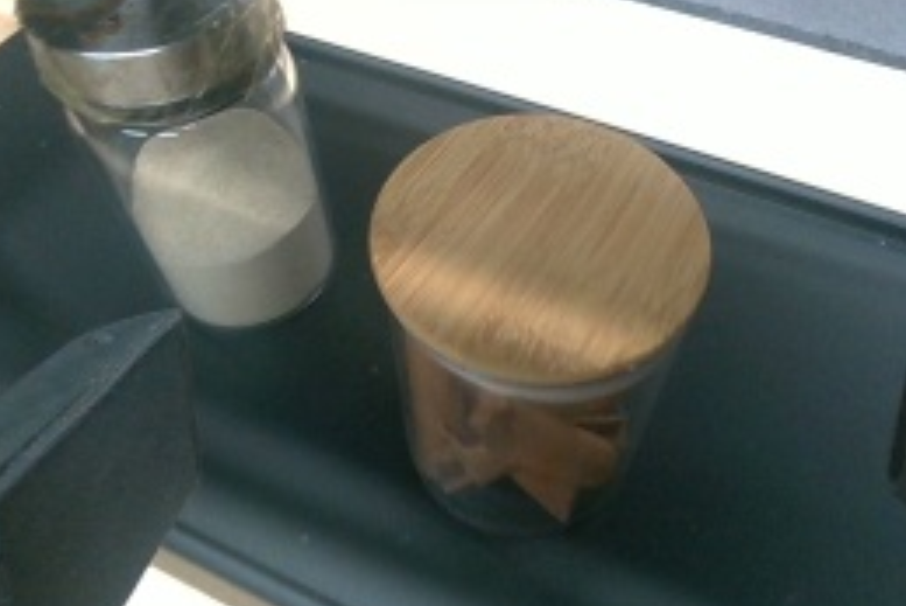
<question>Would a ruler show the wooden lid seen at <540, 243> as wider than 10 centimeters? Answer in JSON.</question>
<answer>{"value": false}</answer>
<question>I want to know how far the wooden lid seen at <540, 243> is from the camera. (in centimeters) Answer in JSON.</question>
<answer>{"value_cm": 15.0}</answer>
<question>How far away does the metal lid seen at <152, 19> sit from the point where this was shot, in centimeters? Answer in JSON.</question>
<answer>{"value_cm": 16.4}</answer>
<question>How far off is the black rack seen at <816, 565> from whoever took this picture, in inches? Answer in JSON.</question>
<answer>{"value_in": 7.9}</answer>
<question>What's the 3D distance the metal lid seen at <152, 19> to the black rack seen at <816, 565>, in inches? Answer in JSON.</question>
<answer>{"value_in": 8.3}</answer>
